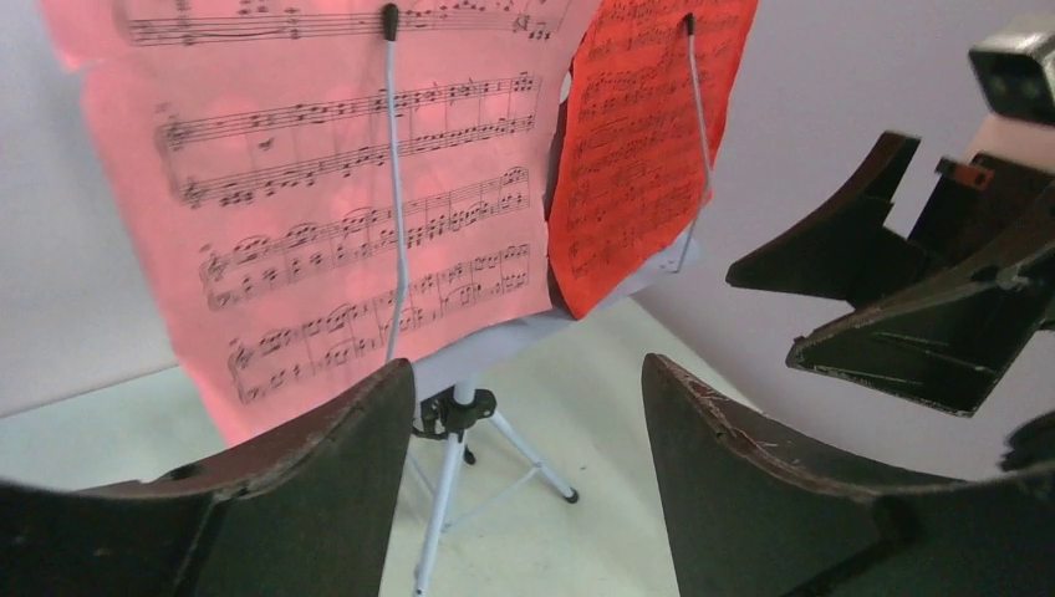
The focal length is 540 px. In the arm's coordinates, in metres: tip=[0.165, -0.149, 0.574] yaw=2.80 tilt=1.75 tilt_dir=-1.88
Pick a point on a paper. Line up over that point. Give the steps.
Paper: pixel (627, 198)
Where the gripper would land: below the image
Error right in the image ≈ 0.084 m
Error up in the image ≈ 0.237 m
Image right, in the arm's axes = (cos(yaw), sin(yaw)) = (cos(2.80), sin(2.80)) = (-0.942, 0.335)
Image up, in the arm's axes = (-sin(yaw), cos(yaw)) = (-0.335, -0.942)
Move = error right × image right + error up × image up = 0.084 × (-0.942, 0.335) + 0.237 × (-0.335, -0.942) = (-0.159, -0.195) m
New position = tip + move = (0.165, -0.149) + (-0.159, -0.195) = (0.006, -0.344) m
Distance to move = √((-0.159)² + (-0.195)²) = 0.252 m
Lined up already (within 0.02 m)? 0.252 ≥ 0.02, so no
